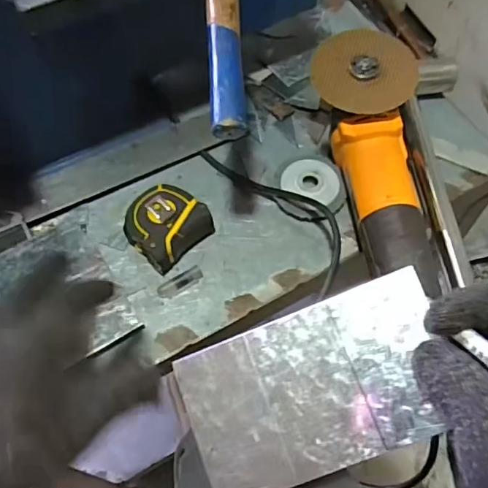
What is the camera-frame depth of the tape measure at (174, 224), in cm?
49.8
